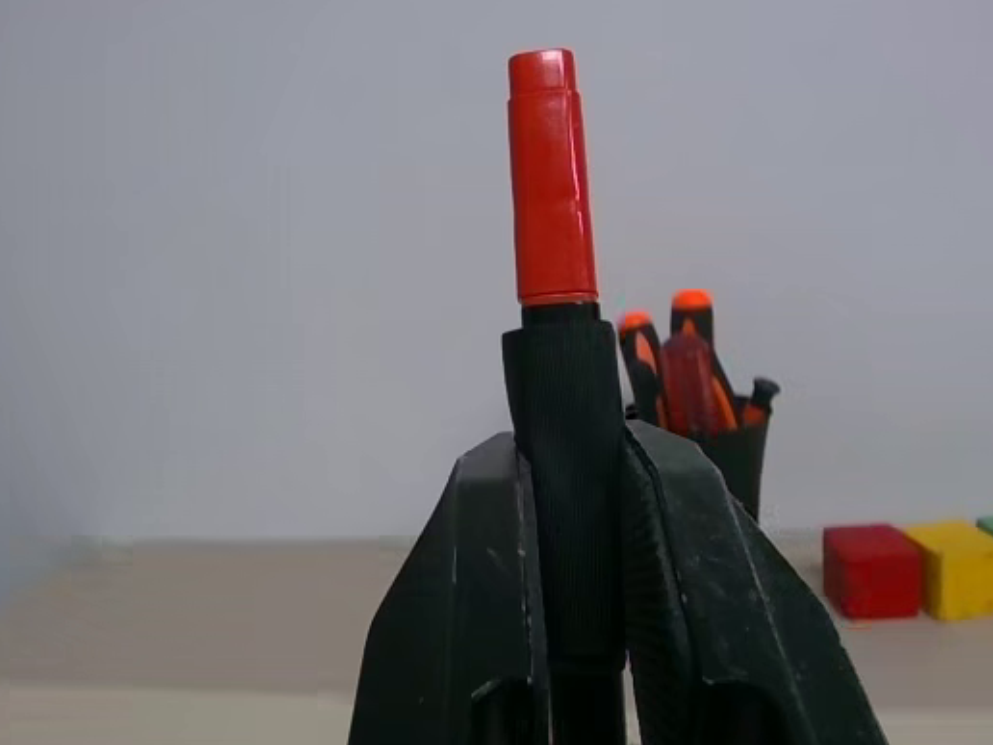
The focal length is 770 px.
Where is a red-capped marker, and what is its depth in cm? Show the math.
Position in the image: (549, 187)
Edge pixels: (538, 50), (558, 303)
Apparent span = √((558 - 538)² + (303 - 50)²) = 254 px
True span ≈ 3.4 cm
Distance = focal length × true span / apparent span = 770 × 3.4 / 254 = 10.3 cm
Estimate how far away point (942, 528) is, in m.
0.434
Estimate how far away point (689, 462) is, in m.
0.081
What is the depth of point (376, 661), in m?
0.064
